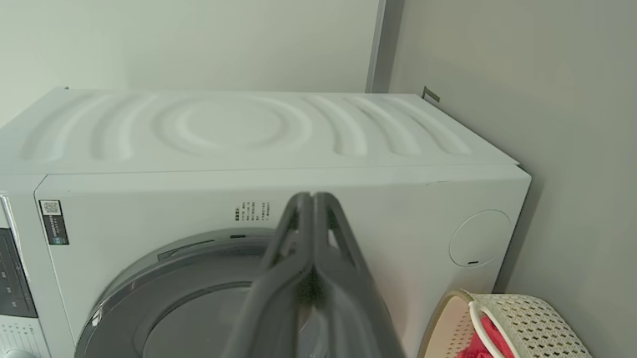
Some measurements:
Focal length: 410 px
farther from camera (pixel x=40, y=80 vs pixel x=27, y=230):
Pixel x=40, y=80
farther from camera (pixel x=2, y=84 vs pixel x=101, y=241):
Pixel x=2, y=84
depth of pixel x=123, y=64:
669 mm
range pixel x=123, y=64 to pixel x=2, y=84:
217 mm
pixel x=65, y=61 depth (from camera):
650 mm
depth of pixel x=348, y=8:
707 mm
